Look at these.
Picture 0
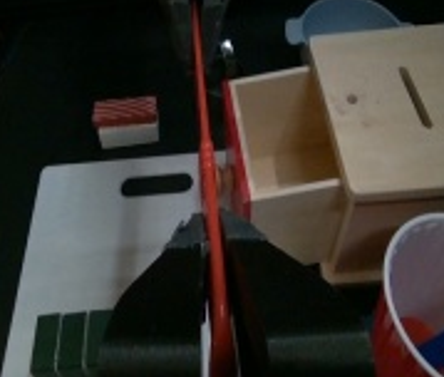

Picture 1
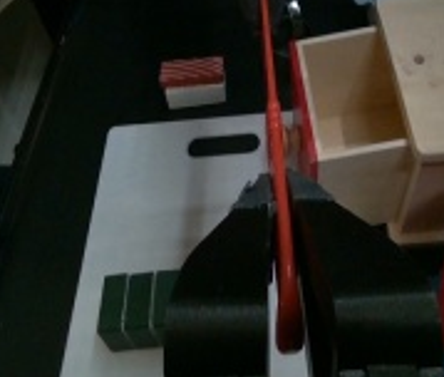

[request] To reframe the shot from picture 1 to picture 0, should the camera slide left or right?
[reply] right
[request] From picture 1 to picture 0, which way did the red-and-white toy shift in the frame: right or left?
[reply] left
